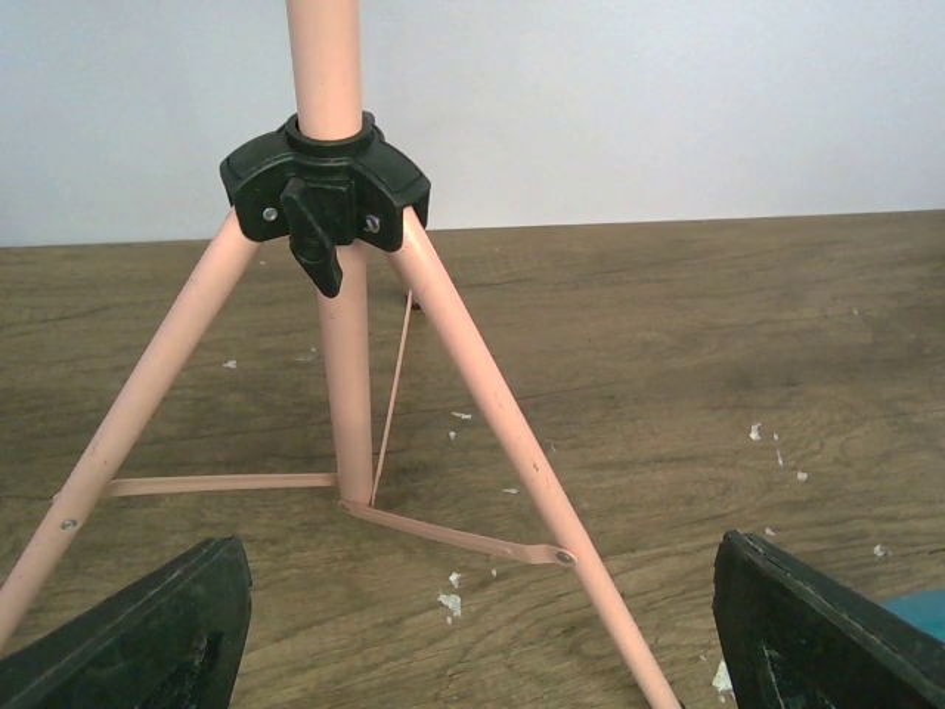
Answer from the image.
> Verify: TCP axis passes within 0.05 m of the stand leg @ (228, 254). Write 1 for yes and 0 for no.
0
> Looking at the image, how far left or right of the fingertips is the black plastic hub @ (319, 192)? Use metres. Leave out the unit. Count right as positive.
-0.047
> How far in front of the end effector tip, along its axis, is the stand leg @ (228, 254)? Use metres. Leave out the unit.
0.105
